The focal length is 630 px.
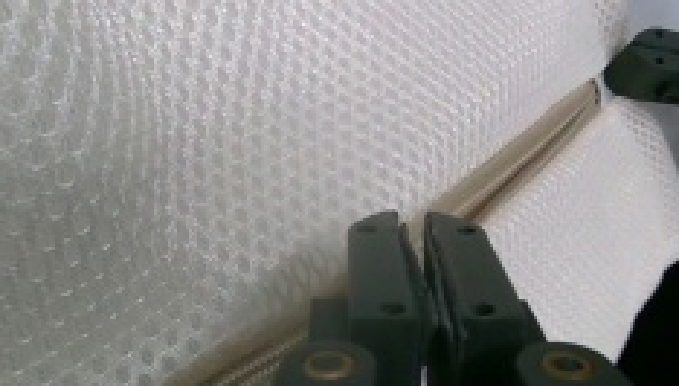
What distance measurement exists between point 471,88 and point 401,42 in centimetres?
3.0

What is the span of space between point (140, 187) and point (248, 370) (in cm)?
3.7

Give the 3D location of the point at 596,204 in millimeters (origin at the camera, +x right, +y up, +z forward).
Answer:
(91, -4, 221)

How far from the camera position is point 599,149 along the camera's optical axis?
226mm

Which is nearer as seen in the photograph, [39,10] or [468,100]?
[39,10]

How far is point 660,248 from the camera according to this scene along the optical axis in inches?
9.90

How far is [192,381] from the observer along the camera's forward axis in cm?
9.1

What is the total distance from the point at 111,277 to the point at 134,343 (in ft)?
0.04

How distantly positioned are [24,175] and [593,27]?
0.21m

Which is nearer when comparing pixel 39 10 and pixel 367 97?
pixel 39 10

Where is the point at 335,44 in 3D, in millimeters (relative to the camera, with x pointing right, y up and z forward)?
(-1, 33, 143)

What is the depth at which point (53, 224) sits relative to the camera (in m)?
0.10

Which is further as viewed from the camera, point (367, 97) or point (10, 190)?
point (367, 97)

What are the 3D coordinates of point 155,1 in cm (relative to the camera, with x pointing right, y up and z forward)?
(-3.2, 3.3, 11.1)

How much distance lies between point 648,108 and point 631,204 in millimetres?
48

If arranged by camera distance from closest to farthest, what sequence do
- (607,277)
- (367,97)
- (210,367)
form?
(210,367), (367,97), (607,277)

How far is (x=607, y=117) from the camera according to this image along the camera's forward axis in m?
0.24

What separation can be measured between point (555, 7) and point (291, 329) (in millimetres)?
161

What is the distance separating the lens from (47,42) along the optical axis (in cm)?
9.8

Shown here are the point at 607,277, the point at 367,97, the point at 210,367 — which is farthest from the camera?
the point at 607,277

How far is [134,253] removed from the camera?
10.8cm

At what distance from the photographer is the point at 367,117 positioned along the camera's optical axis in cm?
14.8

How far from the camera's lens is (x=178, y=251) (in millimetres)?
113
